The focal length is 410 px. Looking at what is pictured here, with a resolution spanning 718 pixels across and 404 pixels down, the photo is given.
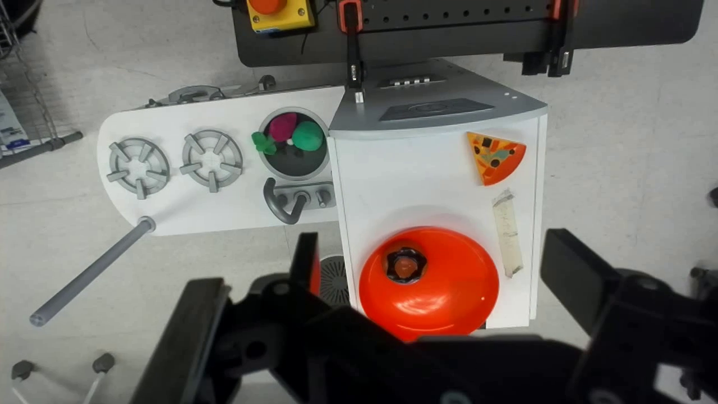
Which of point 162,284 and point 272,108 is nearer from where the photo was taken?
point 272,108

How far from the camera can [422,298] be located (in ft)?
1.892

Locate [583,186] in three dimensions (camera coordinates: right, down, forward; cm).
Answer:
(74.7, -5.2, 136.5)

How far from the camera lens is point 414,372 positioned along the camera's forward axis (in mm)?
76

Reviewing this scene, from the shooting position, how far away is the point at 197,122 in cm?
88.0

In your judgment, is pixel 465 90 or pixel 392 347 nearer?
pixel 392 347

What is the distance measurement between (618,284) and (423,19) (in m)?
0.487

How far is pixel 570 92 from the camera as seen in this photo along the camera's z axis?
124.4 cm

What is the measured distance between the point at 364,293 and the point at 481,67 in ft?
2.948

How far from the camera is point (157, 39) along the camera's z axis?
1246 mm

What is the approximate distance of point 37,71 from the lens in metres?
1.299

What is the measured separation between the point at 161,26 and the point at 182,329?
1.376 m

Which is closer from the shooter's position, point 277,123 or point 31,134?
point 277,123

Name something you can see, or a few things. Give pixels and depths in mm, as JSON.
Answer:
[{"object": "donut", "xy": [404, 264], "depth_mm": 533}, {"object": "white box", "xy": [404, 186], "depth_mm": 517}, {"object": "faucet", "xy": [294, 199], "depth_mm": 928}, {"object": "clamp", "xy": [353, 50], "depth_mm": 538}, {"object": "toy sink", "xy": [294, 163], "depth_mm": 933}, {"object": "orange plate", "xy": [448, 291], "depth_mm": 568}]

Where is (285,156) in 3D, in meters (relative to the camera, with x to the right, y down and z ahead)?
(-0.164, -0.102, 0.931)

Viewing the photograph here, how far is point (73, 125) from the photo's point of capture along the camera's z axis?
1.364 metres

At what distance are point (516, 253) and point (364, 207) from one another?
20.8cm

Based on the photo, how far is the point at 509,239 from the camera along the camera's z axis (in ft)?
1.744
